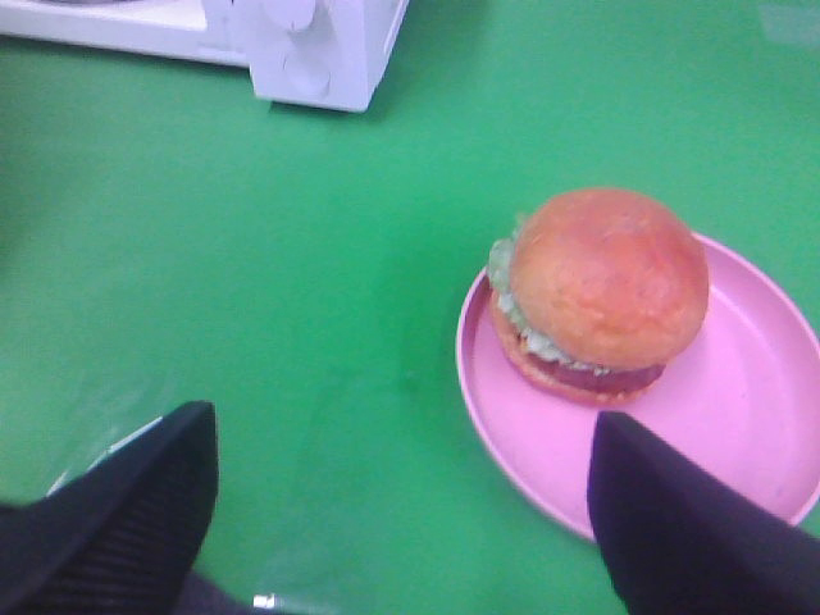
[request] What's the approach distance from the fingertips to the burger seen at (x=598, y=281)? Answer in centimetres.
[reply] Something like 17.4cm.
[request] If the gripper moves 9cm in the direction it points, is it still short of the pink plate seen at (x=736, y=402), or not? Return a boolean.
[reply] True
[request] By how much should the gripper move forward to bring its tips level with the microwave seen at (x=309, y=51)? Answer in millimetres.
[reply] 388mm forward.
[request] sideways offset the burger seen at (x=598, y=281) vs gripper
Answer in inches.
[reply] Estimate: 3.6in to the right.
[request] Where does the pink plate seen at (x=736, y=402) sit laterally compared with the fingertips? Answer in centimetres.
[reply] That's 18.4cm to the right.
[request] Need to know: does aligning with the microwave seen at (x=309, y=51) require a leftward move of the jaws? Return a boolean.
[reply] True
